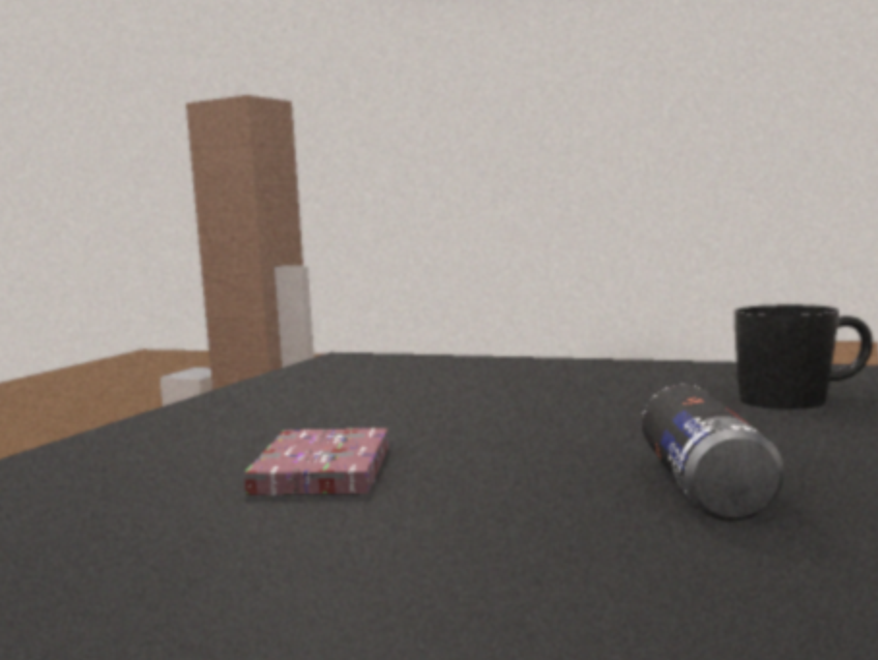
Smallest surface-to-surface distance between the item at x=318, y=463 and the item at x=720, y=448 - 7 inches
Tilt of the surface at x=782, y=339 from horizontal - 86 deg
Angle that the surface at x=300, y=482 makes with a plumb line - 0 deg
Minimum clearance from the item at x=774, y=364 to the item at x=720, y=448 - 6 inches
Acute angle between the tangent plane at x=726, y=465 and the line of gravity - 0 deg
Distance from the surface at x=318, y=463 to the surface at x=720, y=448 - 10 inches
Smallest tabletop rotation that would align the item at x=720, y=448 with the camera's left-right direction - 88 deg
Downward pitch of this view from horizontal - 8 deg
